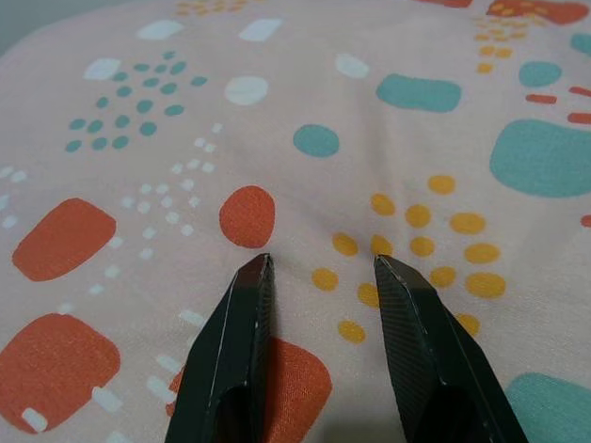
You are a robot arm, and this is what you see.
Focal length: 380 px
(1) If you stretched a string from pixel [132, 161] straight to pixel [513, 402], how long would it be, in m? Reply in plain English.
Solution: Going straight from pixel [132, 161] to pixel [513, 402] covers 0.135 m.
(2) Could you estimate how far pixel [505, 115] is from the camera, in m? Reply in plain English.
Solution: The camera sees pixel [505, 115] at a depth of 0.132 m.
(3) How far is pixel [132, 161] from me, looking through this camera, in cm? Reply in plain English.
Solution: The distance from the camera to pixel [132, 161] is 13.6 cm.
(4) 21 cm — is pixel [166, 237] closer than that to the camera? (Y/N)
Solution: Y
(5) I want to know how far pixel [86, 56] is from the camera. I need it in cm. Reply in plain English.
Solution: The range from the camera to pixel [86, 56] is 17.8 cm.
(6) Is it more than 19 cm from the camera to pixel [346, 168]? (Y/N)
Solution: N
